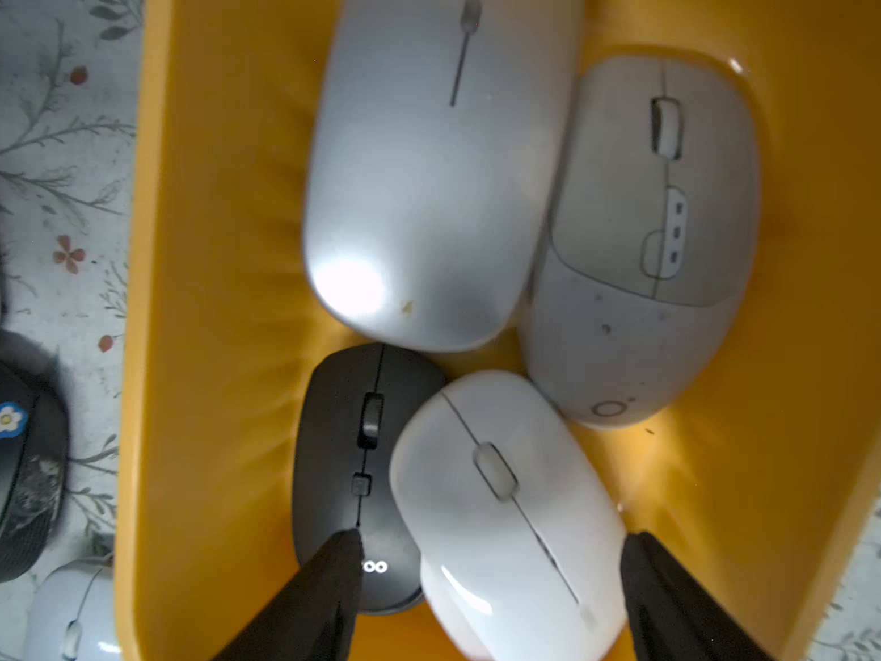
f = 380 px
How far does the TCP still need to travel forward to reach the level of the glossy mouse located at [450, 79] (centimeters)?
around 4 cm
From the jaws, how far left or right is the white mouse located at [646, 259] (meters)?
0.04 m to the right
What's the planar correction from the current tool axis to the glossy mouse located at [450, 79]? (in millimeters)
11 mm to the left and 97 mm up
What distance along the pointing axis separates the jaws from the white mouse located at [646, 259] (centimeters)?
around 4 cm
